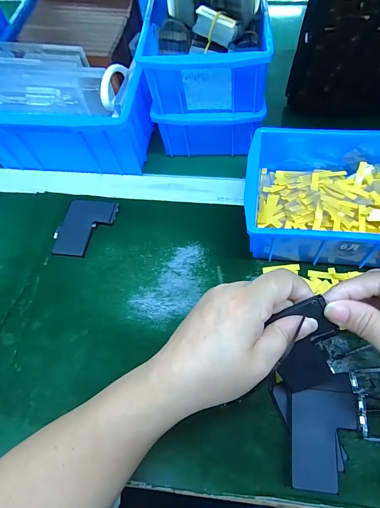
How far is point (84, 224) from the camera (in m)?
0.352
